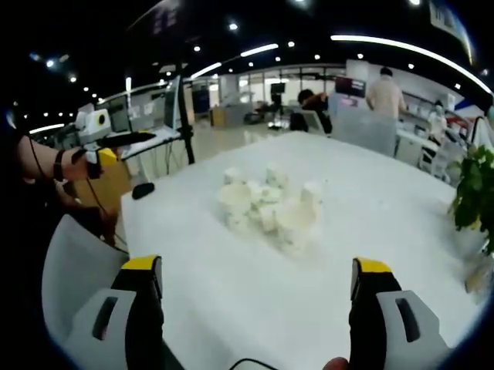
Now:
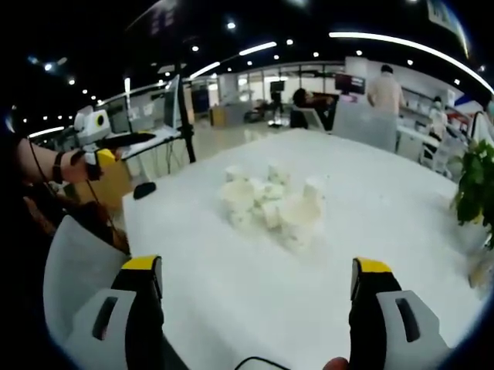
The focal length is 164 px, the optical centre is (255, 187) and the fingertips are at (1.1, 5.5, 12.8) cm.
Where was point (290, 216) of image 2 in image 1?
[286, 220]
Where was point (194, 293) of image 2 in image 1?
[191, 294]
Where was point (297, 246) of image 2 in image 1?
[293, 250]
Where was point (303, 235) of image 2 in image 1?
[299, 239]
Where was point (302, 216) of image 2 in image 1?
[298, 220]
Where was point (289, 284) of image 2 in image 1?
[284, 287]
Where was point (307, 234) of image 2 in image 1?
[303, 239]
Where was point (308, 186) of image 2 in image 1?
[305, 190]
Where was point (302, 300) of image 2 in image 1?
[298, 303]
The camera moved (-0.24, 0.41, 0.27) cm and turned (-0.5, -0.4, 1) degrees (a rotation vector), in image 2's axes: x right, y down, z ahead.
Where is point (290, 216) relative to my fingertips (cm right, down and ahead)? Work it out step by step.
Same point in image 1: (286, 220)
Lens distortion: small
Without the rotation = (286, 220) rotated by (0.5, 0.4, -1) degrees = (288, 218)
Disparity in x = 288 - 290 = -2 px, too small to triangulate
Estimated depth: about 25.6 cm
Right of the camera: about 5.7 cm
Down from the camera: about 4.6 cm
Offset = (right, down, depth) - fingertips = (5.7, 4.6, 25.6) - (1.1, 5.5, 12.8) = (4.6, -0.9, 12.8) cm
Would closing now pinch that exact spot? no
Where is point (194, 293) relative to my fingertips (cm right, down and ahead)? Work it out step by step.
Same point in image 1: (191, 294)
Lens distortion: too large to triangulate
Estimated depth: about 21.6 cm
Right of the camera: about -10.0 cm
Down from the camera: about 17.5 cm
Offset = (right, down, depth) - fingertips = (-10.0, 17.5, 21.6) - (1.1, 5.5, 12.8) = (-11.1, 12.0, 8.8) cm
Would closing now pinch that exact spot? no
